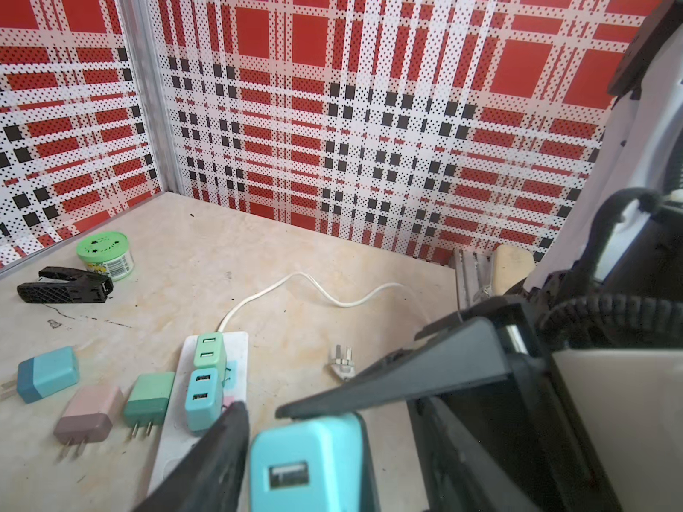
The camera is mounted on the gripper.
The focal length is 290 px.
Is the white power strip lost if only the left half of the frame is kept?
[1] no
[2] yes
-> [1]
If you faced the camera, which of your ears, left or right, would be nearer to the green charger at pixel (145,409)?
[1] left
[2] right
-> [2]
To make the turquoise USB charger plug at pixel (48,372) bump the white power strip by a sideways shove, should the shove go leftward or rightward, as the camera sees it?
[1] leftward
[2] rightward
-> [2]
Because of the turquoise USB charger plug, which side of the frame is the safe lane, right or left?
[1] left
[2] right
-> [2]
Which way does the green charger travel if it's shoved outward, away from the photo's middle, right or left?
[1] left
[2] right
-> [1]
